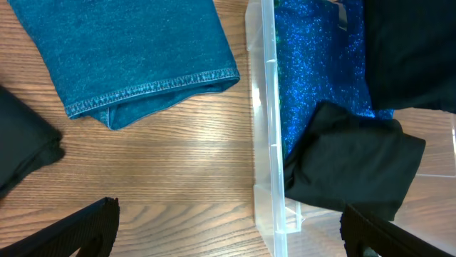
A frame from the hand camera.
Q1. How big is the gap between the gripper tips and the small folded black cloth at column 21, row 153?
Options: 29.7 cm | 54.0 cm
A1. 29.7 cm

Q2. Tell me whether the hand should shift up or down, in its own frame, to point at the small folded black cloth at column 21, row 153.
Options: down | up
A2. down

